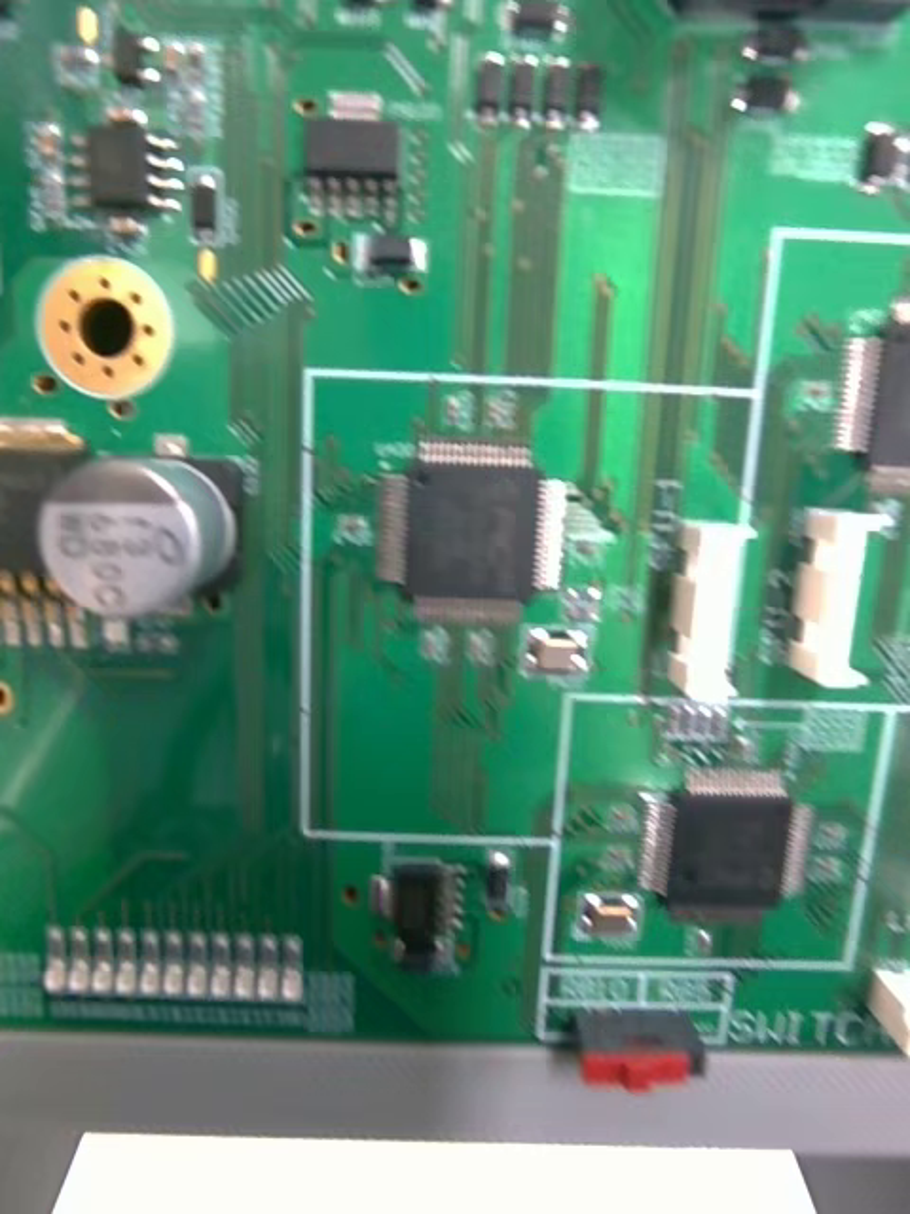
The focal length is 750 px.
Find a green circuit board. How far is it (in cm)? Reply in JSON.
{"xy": [531, 499], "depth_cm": 5.5}
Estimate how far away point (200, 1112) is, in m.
0.07
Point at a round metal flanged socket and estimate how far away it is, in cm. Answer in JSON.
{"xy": [95, 327], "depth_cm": 5.3}
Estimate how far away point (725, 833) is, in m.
0.06
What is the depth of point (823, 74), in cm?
5.0
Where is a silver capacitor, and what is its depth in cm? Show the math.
Pixel: (105, 537)
Edge pixels: (38, 537), (236, 537)
Size in pixels = 236 − 38 = 198 px
Real size ≈ 1.3 cm
Distance = focal length × real size / size in pixels = 750 × 1.3 / 198 = 4.9 cm
